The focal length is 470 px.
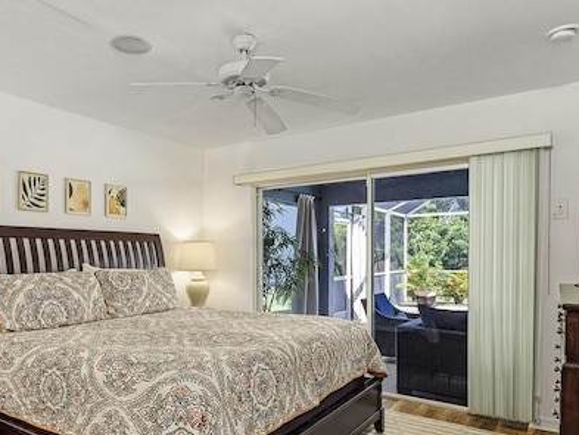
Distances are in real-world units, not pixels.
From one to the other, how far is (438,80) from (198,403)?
2.98 metres

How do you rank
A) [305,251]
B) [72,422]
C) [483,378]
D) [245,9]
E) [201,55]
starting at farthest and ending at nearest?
[305,251]
[483,378]
[201,55]
[245,9]
[72,422]

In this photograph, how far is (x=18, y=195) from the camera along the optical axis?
3572mm

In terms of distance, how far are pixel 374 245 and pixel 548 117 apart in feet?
5.66

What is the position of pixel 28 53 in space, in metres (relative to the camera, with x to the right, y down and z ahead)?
(-1.66, -1.04, 2.88)

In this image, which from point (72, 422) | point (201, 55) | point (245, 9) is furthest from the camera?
point (201, 55)

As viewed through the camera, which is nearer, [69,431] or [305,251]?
[69,431]

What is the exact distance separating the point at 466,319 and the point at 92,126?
12.5ft

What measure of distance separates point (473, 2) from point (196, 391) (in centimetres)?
234

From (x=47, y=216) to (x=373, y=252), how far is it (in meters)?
3.06

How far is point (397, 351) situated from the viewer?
4.65 meters

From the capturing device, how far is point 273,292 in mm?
5461

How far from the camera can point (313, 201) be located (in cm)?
529

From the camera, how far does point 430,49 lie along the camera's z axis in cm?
319

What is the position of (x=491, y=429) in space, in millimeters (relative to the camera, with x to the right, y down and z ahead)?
(1533, 1646, 3776)

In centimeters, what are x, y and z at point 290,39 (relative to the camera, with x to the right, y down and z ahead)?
(-1, -104, 291)

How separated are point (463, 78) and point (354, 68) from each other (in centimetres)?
87

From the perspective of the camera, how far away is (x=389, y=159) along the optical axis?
448 cm

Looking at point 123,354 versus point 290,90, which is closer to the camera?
point 123,354

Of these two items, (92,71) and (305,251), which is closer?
(92,71)

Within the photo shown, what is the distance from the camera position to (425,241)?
4582 mm

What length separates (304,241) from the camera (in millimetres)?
5345

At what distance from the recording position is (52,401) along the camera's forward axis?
2.18m
